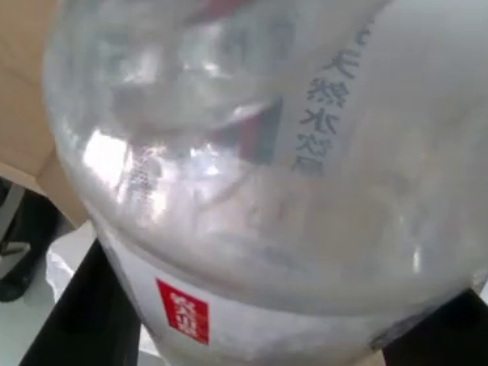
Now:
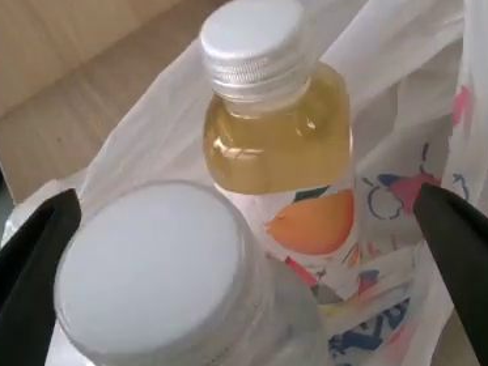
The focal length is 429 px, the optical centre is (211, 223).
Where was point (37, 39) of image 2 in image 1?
[41, 100]
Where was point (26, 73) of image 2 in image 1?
[45, 129]
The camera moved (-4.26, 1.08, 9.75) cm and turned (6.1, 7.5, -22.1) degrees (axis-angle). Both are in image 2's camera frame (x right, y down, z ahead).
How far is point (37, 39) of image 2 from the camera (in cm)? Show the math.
Same point in image 1: (41, 100)
Lens distortion: small
Corrected for the turn = (41, 100) rotated by (-6.1, -7.5, 22.1) degrees = (33, 76)
Shift in y = 76 - 39 = 37 px
Pixels from centre = 76 - 223 = -147 px
Depth = (focal length × move down - pixels from centre × move ahead) / shift = (429 × 1.08 - (-147) × 9.75) / 37 = (463.32 - (-1433.25)) / 37 = 1896.57 / 37 = 51.3 cm
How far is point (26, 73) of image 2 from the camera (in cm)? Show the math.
Same point in image 1: (45, 129)
Lens distortion: small
Corrected for the turn = (45, 129) rotated by (-6.1, -7.5, 22.1) degrees = (25, 104)
Shift in y = 104 - 73 = 31 px
Pixels from centre = 104 - 223 = -119 px
Depth = (focal length × move down - pixels from centre × move ahead) / shift = (429 × 1.08 - (-119) × 9.75) / 31 = (463.32 - (-1160.25)) / 31 = 1623.57 / 31 = 52.4 cm
